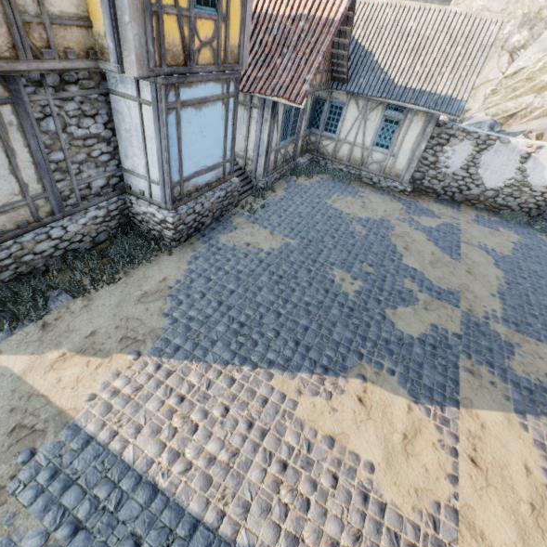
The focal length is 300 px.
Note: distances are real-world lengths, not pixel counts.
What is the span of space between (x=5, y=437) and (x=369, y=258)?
9.08 metres

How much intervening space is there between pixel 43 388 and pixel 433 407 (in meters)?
7.03

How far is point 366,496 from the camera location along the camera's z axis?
4484 mm

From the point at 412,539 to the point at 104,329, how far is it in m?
6.20

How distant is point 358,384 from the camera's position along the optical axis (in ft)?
19.4

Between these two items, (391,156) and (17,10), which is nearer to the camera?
(17,10)

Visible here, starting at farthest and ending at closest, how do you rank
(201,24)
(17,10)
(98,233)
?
(98,233)
(201,24)
(17,10)

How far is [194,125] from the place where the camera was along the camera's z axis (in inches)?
289

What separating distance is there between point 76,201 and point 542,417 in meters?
11.1

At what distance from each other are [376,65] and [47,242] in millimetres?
13387

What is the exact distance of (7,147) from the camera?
534 centimetres

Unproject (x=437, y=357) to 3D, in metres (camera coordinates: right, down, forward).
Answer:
(3.69, 1.88, 6.78)

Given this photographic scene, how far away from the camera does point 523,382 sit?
663cm

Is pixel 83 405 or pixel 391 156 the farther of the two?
pixel 391 156

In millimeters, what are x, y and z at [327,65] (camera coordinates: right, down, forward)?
(2055, -8001, 11541)

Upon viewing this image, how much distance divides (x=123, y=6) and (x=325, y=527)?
342 inches

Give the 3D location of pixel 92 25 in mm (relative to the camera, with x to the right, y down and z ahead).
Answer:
(-3268, -4463, 5285)

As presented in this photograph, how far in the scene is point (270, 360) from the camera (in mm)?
5995

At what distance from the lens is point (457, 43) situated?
1151 centimetres

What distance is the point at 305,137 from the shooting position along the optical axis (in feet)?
45.5

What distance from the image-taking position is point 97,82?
6339 mm

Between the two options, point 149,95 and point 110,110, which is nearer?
point 149,95

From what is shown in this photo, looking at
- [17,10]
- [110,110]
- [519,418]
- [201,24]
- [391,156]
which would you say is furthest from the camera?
[391,156]
